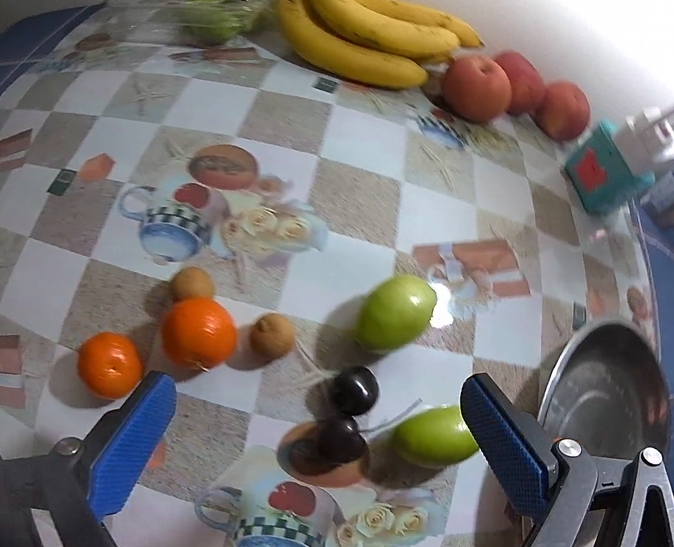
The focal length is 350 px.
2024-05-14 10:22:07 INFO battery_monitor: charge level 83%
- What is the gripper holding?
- The gripper isn't holding anything.
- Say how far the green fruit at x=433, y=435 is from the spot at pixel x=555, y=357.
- 14.5 centimeters.
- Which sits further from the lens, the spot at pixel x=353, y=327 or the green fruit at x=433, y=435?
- The spot at pixel x=353, y=327.
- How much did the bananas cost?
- I can't tell from the photo what the bananas cost.
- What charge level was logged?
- The logged charge level was 83%.
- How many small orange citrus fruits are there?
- There are two small orange citrus fruits.
